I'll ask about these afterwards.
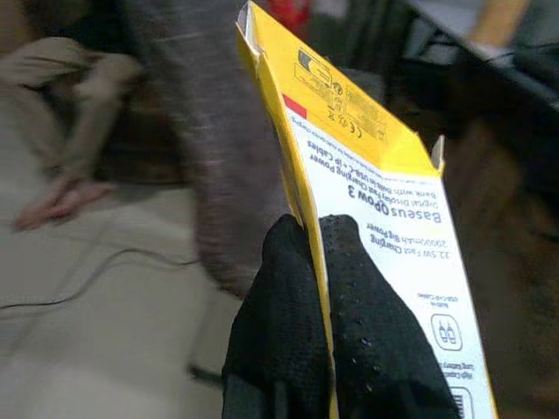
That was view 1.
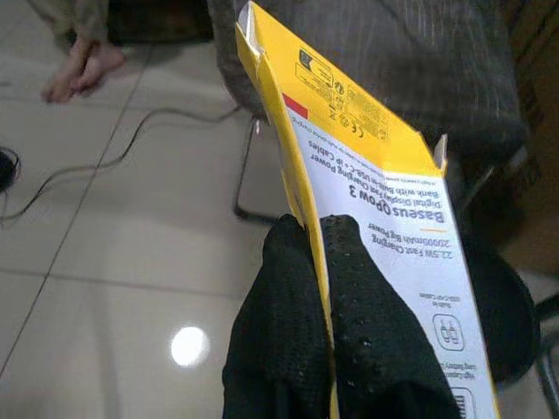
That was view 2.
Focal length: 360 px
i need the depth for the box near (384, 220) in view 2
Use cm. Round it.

The box near (384, 220) in view 2 is at a depth of 13 centimetres.

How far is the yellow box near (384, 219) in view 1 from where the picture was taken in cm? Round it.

Looking through the camera, the yellow box near (384, 219) in view 1 is about 13 centimetres away.

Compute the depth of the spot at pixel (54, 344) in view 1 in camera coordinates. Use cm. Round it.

The scene depth at the spot at pixel (54, 344) in view 1 is 88 centimetres.

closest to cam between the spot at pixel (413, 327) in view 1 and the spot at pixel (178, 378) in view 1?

Between the spot at pixel (413, 327) in view 1 and the spot at pixel (178, 378) in view 1, the one that comes first in depth is the spot at pixel (413, 327) in view 1.

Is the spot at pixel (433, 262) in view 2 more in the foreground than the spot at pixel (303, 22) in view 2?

yes

